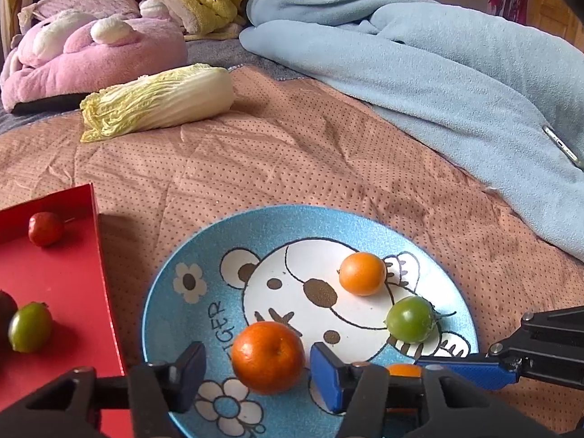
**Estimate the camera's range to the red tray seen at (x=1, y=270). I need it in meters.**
Approximately 0.222 meters.

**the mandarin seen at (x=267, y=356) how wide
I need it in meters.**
About 0.036 meters.

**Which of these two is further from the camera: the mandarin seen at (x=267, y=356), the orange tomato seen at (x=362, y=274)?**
The orange tomato, I'd say.

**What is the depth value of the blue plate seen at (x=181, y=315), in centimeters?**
20.0 centimeters or so.

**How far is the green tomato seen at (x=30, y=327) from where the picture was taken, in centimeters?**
16.6 centimeters, roughly.

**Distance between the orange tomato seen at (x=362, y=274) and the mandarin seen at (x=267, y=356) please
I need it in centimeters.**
Around 9.4 centimeters, point to point.

